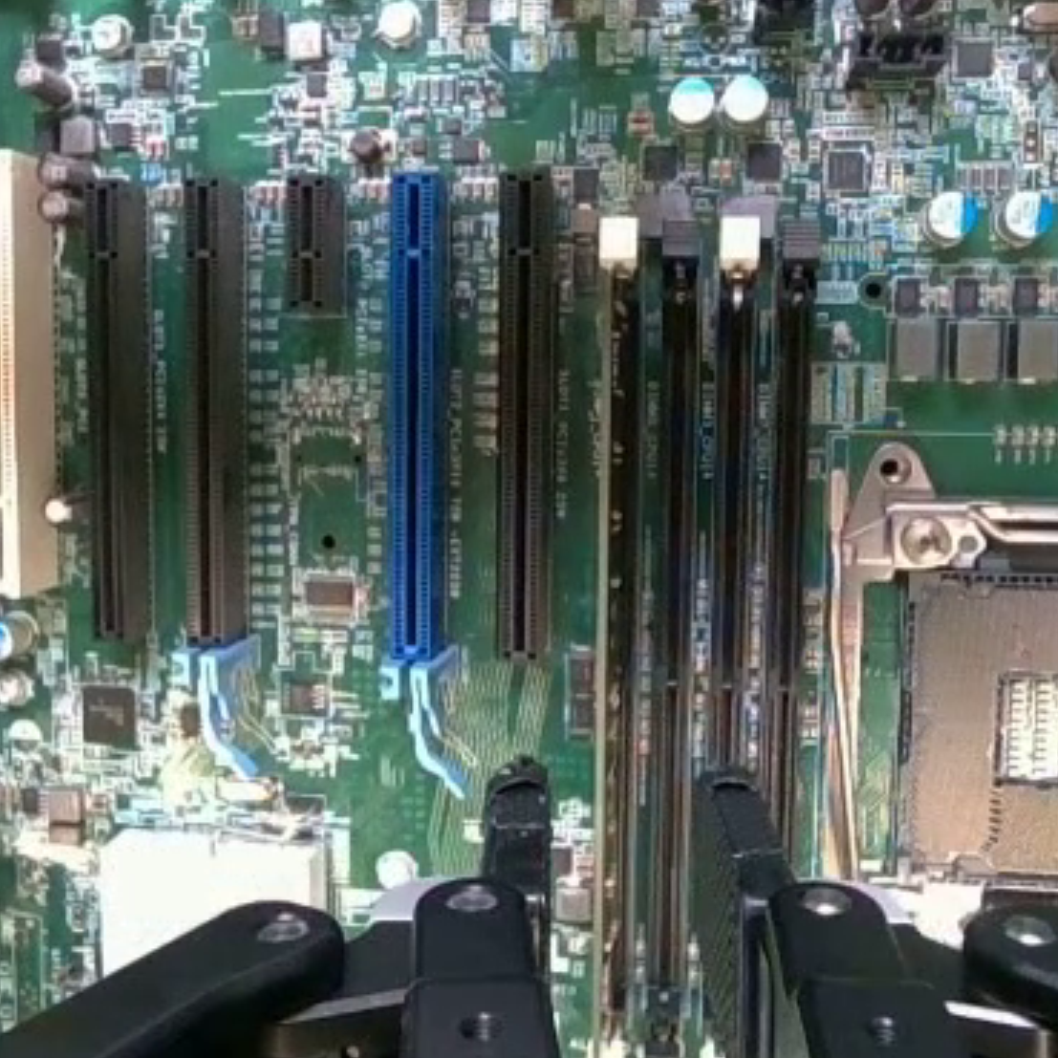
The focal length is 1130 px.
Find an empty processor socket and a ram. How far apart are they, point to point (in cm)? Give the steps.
Empty processor socket: at (1045, 703), depth ≈ 20.1 cm
Ram: at (620, 632), depth ≈ 21.0 cm
Offset in the image plane ≈ 7.6 cm
Depth offset = 21.0 - 20.1 = 0.9 cm
Total distance = √(offset in the image plane² + depth offset²) = √(7.6² + 0.9²) = 7.7 cm
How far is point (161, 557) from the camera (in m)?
0.225
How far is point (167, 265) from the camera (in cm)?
22.1
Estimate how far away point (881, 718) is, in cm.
20.5
